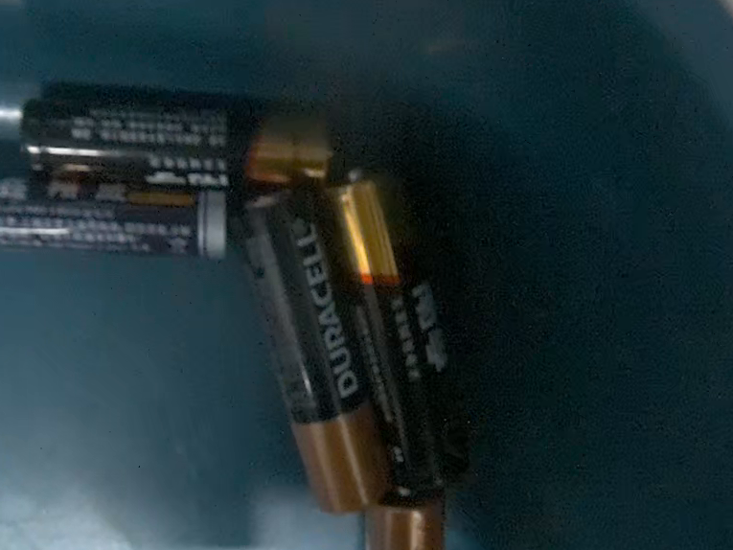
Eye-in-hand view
true length of the copper-tipped battery at column 301, row 286 (inches) = 1.9
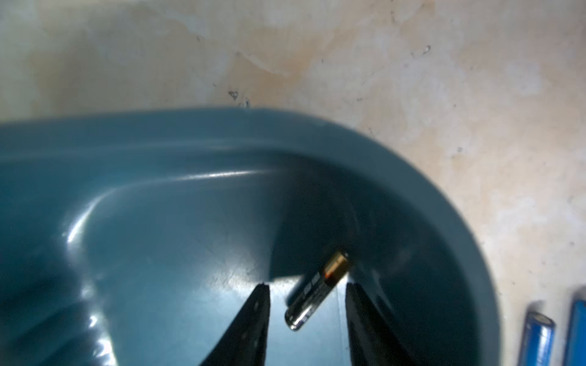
true length of the black-and-gold battery at column 322, row 282 (inches) = 1.8
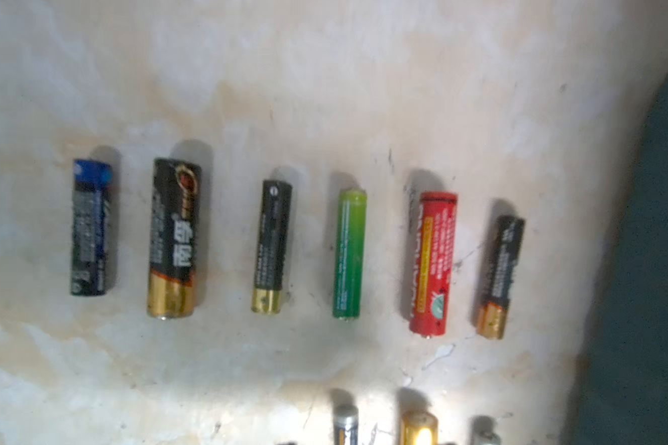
true length of the dark battery at column 93, row 173 (inches) = 1.6
